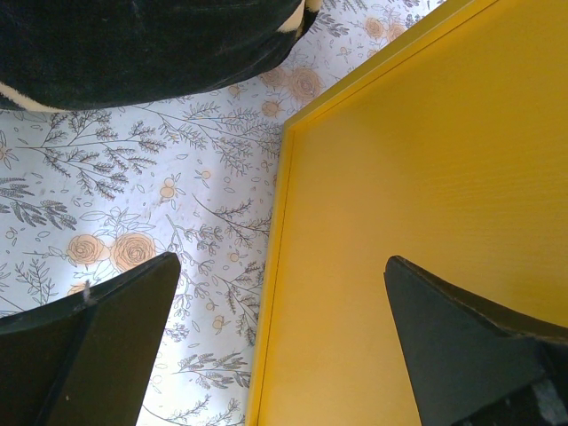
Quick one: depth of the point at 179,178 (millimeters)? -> 340 millimeters
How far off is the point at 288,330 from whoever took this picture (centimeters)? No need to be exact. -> 29 centimeters
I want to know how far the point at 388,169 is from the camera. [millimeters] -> 216 millimeters
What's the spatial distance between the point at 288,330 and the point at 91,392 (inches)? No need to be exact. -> 9 inches
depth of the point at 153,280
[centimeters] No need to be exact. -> 12 centimeters
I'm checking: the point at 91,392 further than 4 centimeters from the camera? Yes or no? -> yes
